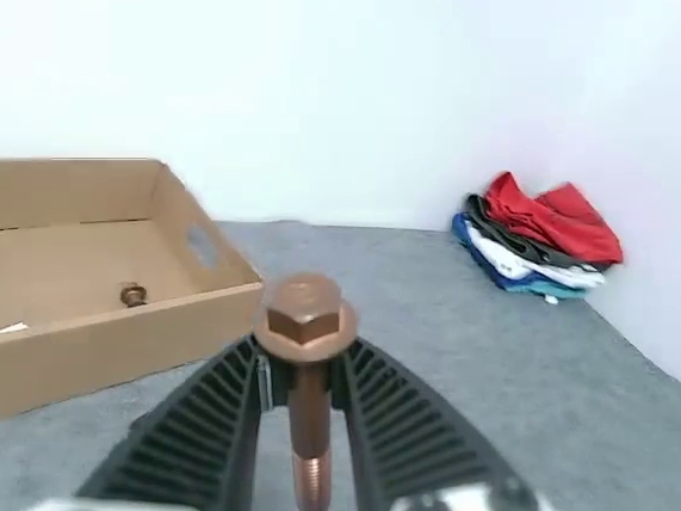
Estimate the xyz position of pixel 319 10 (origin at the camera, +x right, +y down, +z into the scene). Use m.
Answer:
(-0.020, -0.229, 0.501)

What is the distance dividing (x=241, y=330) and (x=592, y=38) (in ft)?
1.894

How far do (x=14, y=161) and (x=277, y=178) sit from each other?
0.840 ft

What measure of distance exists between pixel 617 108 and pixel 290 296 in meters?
0.730

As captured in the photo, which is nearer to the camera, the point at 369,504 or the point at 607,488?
the point at 369,504

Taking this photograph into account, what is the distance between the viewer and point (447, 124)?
659mm

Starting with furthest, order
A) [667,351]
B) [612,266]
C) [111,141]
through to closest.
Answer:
[612,266], [667,351], [111,141]

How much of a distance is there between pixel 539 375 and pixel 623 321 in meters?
0.229

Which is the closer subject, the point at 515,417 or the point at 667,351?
the point at 515,417

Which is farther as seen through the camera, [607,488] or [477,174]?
[477,174]

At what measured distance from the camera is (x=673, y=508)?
476 mm

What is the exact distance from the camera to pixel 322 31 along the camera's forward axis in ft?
1.689

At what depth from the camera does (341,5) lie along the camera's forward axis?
0.508m

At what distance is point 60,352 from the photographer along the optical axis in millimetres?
315

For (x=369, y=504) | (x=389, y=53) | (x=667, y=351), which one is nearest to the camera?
(x=369, y=504)

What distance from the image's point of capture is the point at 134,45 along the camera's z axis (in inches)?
17.65

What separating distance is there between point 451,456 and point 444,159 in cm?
64.0

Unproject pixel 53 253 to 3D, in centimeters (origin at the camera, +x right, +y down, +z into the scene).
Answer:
(-23.8, -0.2, 44.5)

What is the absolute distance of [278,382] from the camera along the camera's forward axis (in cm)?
12.5

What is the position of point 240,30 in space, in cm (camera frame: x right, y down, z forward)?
(-9.0, -20.1, 48.1)

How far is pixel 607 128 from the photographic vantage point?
2.395 feet

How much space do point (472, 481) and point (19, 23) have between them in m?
0.460

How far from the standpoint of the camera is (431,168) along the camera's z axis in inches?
27.30
